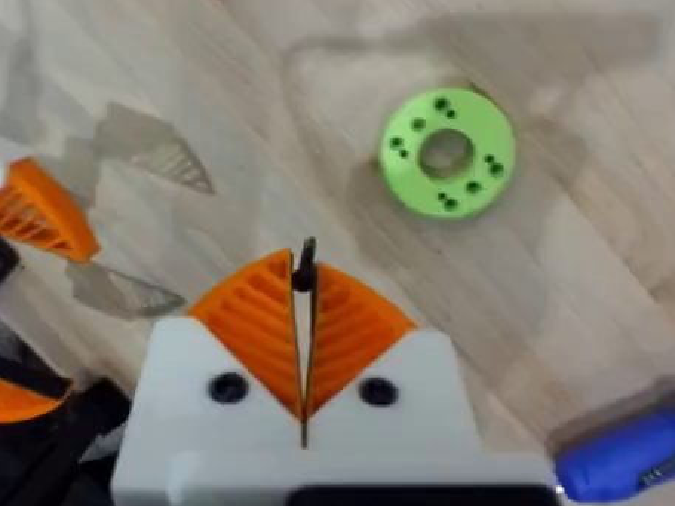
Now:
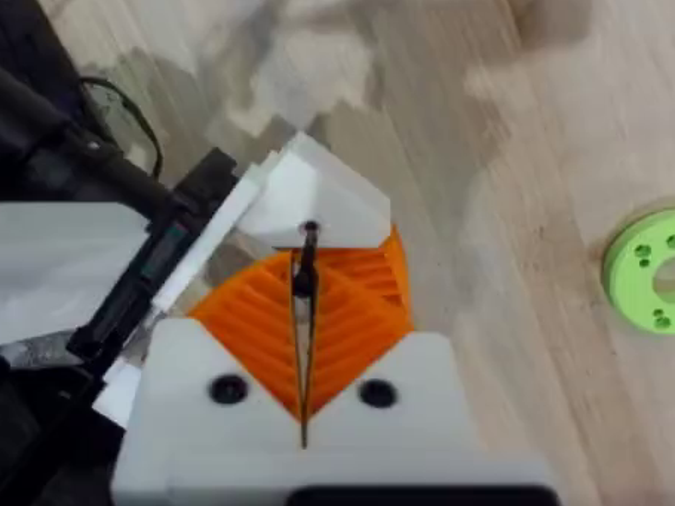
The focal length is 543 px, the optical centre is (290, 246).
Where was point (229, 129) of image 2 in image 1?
[38, 162]
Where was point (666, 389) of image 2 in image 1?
[507, 272]
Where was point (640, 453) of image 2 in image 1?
[518, 347]
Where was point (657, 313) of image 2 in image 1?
[442, 197]
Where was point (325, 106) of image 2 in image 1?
[99, 115]
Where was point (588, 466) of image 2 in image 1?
[477, 376]
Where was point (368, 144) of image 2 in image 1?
[145, 135]
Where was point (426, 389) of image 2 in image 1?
on the gripper
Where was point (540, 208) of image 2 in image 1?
[307, 138]
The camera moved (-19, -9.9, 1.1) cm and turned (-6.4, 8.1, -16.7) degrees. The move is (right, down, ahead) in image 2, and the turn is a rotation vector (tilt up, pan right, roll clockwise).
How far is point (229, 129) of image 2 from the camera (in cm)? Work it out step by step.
In image 1: (38, 162)
Lens distortion: small
Without the rotation = (38, 162) rotated by (6.4, -8.1, 16.7) degrees = (-23, 0)
Parallax in x = -23 - 229 = -252 px
Pixels from centre = -23 - 290 = -313 px
Depth = (focal length · move right - pixels from centre · move ahead) / parallax = (543 · (-19) - (-313) · 1.1) / (-252) = (-10317 - (-344.3)) / (-252) = -9972.7 / (-252) = 39.6 cm
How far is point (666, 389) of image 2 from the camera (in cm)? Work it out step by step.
In image 1: (507, 272)
Lens distortion: small
Without the rotation = (507, 272) rotated by (6.4, -8.1, 16.7) degrees = (415, 260)
Parallax in x = 415 - 666 = -251 px
Pixels from centre = 415 - 290 = 125 px
Depth = (focal length · move right - pixels from centre · move ahead) / parallax = (543 · (-19) - 125 · 1.1) / (-251) = (-10317 - 137.5) / (-251) = -10454.5 / (-251) = 41.7 cm
